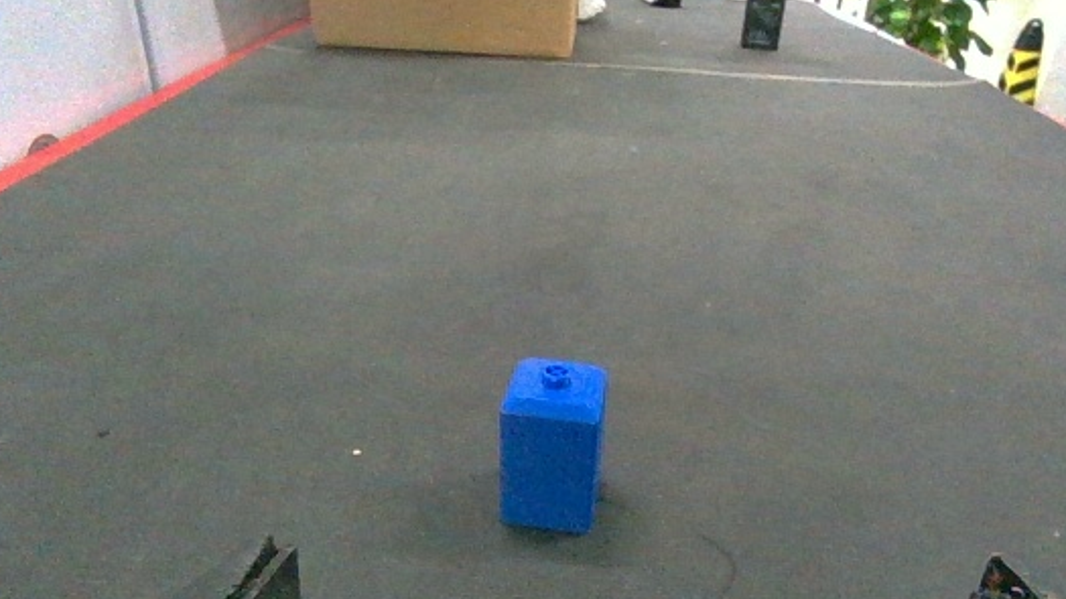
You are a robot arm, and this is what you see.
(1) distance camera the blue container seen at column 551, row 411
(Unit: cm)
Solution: About 37.1 cm
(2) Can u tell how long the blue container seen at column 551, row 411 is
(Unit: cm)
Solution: About 8.3 cm
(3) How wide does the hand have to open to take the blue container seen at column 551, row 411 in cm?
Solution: About 4.7 cm
